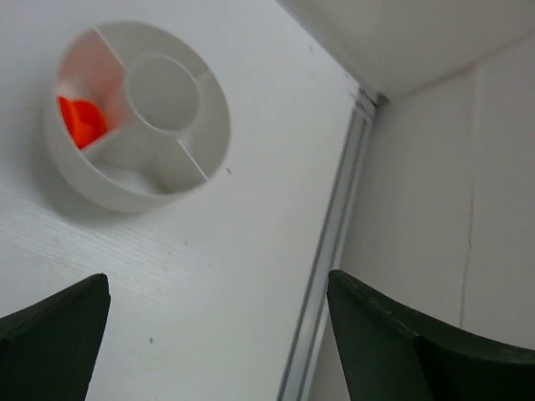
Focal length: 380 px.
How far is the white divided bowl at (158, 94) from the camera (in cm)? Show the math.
Real span ≈ 15.9 cm
Opposite edges: (109, 208), (167, 32)
Apparent span = √((167 - 109)² + (208 - 32)²) = 185 px
Depth = focal length × real span / apparent span = 380 × 15.9 / 185 = 32.7 cm
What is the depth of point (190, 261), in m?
0.404
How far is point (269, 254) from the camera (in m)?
0.464
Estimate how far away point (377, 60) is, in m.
0.616
